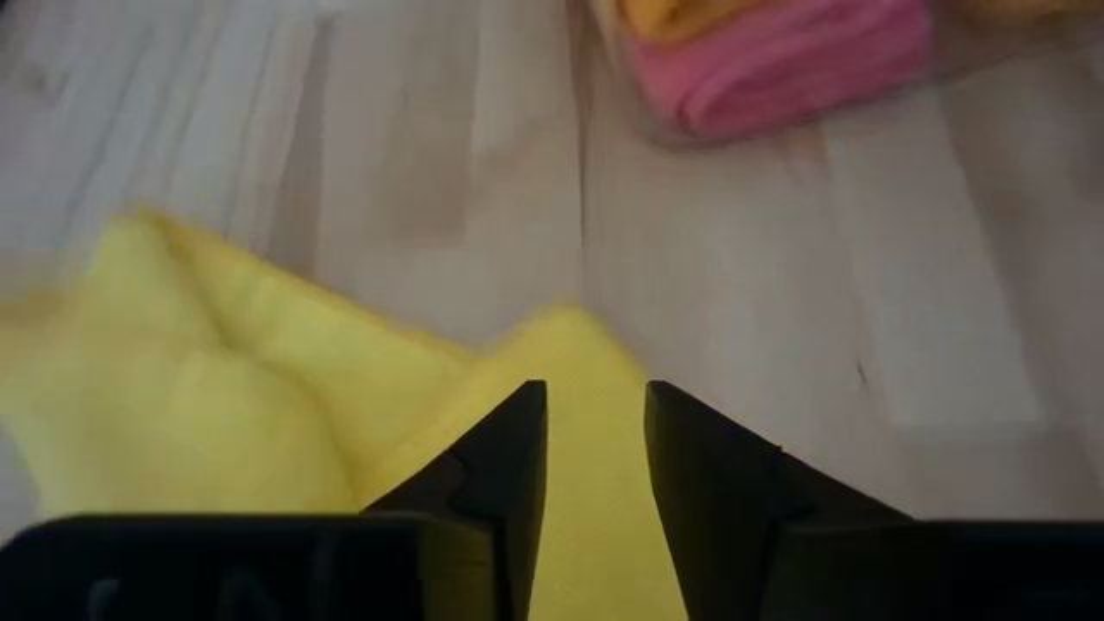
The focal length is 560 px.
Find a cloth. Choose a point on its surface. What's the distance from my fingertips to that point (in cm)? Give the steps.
Where the fingertips would meet: pixel (607, 413), depth ≈ 11.0 cm
Cloth: pixel (811, 54), depth ≈ 19.3 cm
Forward = object depth − fingertip depth = 19.3 − 11.0 = 8.3 cm
Right of the fingertips ≈ 7.9 cm
Down from the fingertips ≈ -11.0 cm
Straight-line distance = √(forward² + right² + down²) = √(8.3² + 7.9² + (-11.0)²) = 15.9 cm
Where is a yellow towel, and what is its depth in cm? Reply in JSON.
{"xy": [250, 399], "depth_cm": 19.2}
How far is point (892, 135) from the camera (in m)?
0.20
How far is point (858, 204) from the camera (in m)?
0.20
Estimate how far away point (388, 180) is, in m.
0.24
